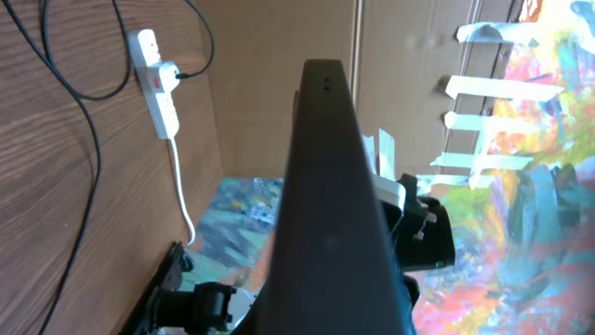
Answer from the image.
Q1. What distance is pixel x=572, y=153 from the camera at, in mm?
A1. Estimated at 962mm.

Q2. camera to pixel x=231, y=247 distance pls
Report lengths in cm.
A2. Pixel x=231, y=247 sits about 123.7cm away.

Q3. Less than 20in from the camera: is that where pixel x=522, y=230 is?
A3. no

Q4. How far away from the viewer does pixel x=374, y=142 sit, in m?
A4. It's roughly 0.977m from the lens.

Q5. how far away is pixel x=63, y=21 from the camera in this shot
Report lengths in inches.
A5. Around 15.1in.

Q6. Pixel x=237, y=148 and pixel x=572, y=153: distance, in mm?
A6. 1088mm or so.

